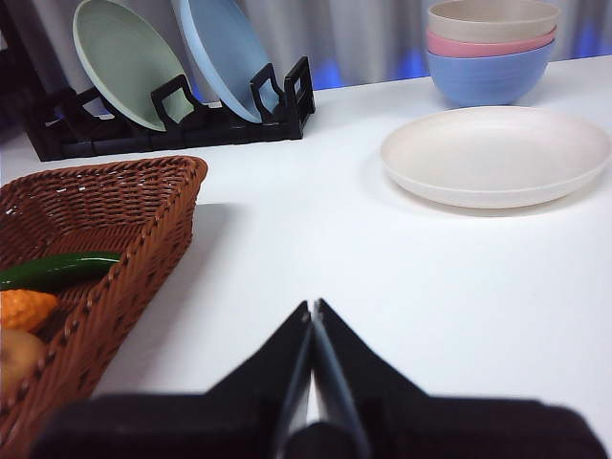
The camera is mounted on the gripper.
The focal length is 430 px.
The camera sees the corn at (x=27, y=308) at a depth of 27 cm.
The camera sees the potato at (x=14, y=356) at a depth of 23 cm.
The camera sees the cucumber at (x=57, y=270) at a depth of 31 cm.
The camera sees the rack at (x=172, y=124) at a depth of 60 cm.
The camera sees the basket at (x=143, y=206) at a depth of 40 cm.
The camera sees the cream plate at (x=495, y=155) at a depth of 44 cm.
